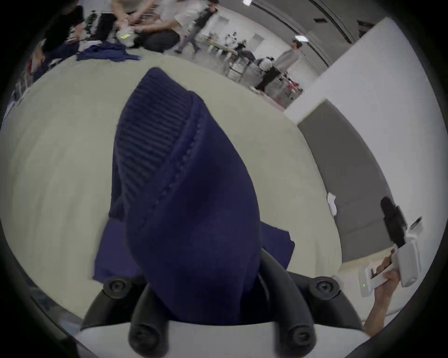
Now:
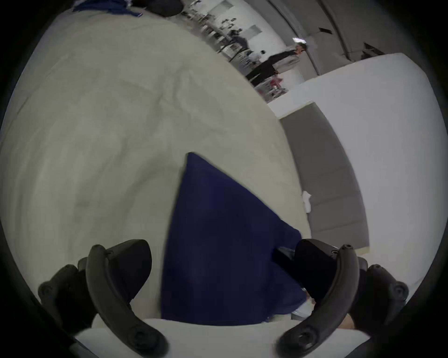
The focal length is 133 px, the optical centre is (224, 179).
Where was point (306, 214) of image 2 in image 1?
[333, 217]
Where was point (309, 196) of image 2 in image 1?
[334, 197]
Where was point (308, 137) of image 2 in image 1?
[326, 136]
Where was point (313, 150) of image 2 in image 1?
[333, 149]
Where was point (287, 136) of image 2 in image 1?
[306, 140]
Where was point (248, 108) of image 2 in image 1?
[254, 123]
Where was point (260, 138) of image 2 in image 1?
[266, 150]
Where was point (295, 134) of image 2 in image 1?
[313, 136]
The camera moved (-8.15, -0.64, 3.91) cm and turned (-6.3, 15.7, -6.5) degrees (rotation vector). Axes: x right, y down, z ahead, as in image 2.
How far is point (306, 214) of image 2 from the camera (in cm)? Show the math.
In image 1: (333, 217)
Lens distortion: too large to triangulate
Depth by eye ≈ 68.8 cm
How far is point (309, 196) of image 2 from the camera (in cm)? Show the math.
In image 1: (334, 197)
Lens distortion: too large to triangulate
Depth by eye ≈ 69.2 cm
